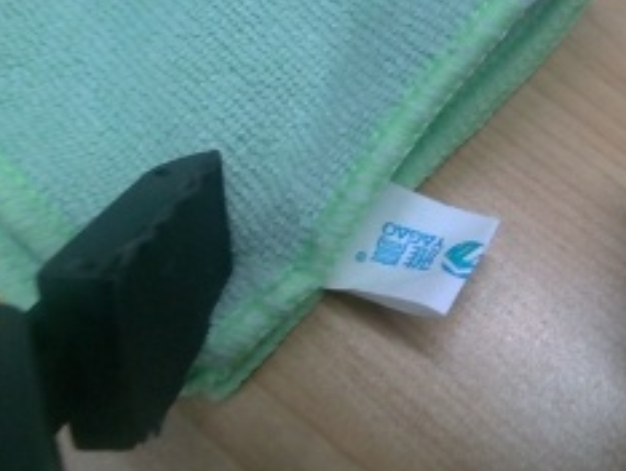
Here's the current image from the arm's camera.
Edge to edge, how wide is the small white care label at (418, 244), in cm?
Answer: 1.8
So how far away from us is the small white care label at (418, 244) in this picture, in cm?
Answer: 8.8
